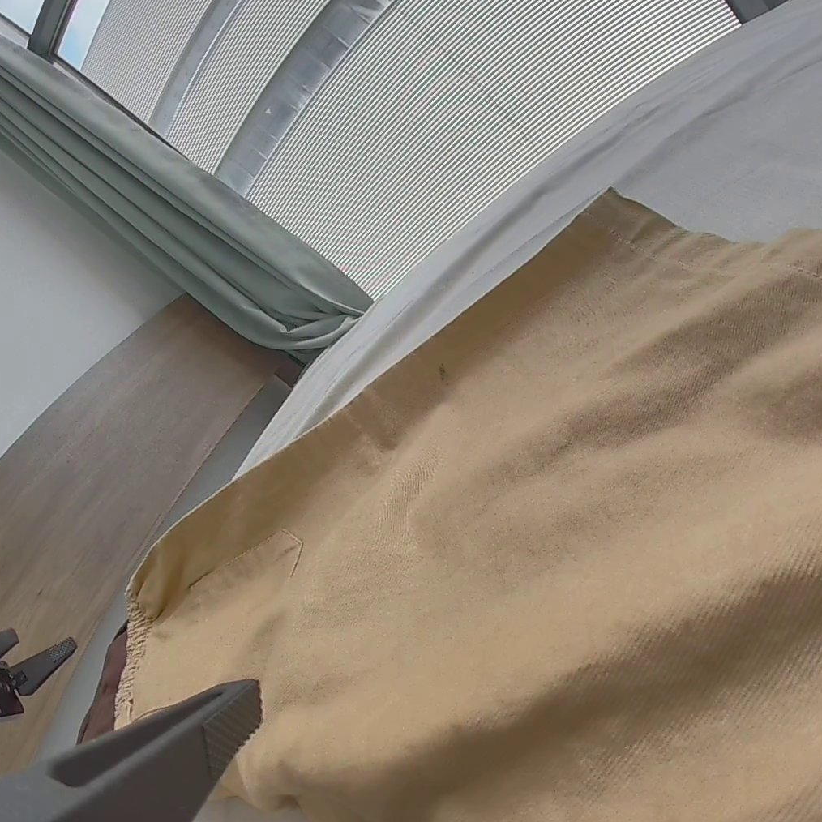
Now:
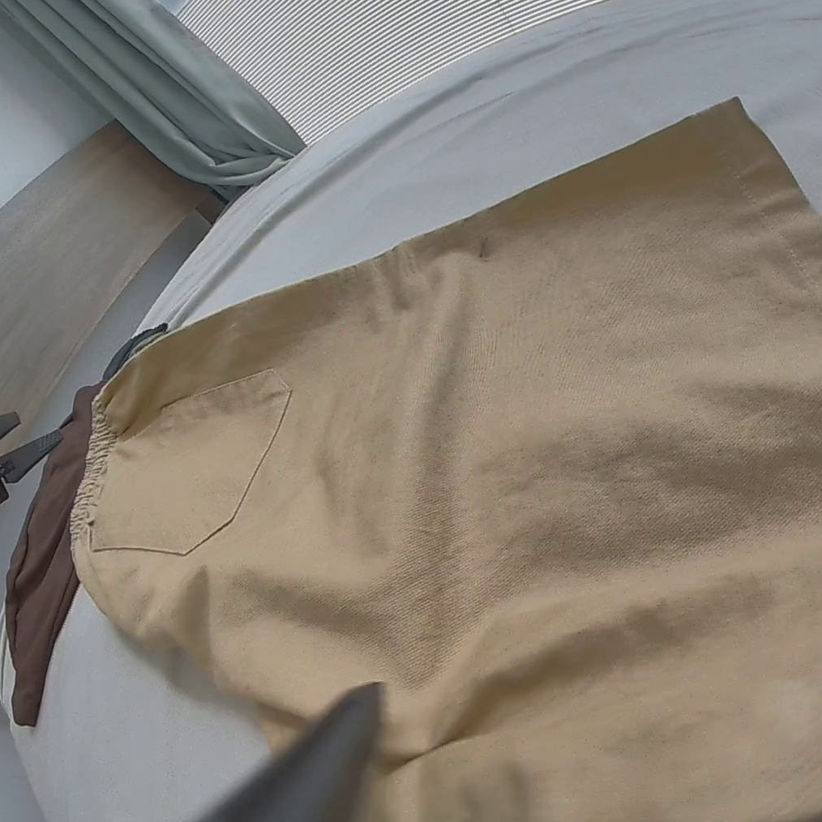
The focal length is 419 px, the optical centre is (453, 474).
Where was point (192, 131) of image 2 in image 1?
[261, 299]
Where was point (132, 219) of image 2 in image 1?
[210, 389]
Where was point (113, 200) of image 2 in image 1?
[189, 372]
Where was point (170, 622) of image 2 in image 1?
moved
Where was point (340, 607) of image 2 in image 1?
moved
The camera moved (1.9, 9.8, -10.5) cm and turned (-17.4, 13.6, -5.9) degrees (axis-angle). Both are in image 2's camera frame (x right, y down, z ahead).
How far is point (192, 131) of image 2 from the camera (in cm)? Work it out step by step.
Same point in image 1: (261, 299)
Lens distortion: too large to triangulate
Depth ≈ 84.7 cm
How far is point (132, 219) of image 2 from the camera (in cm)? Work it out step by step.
Same point in image 1: (210, 389)
Lens distortion: too large to triangulate
Depth ≈ 85.4 cm
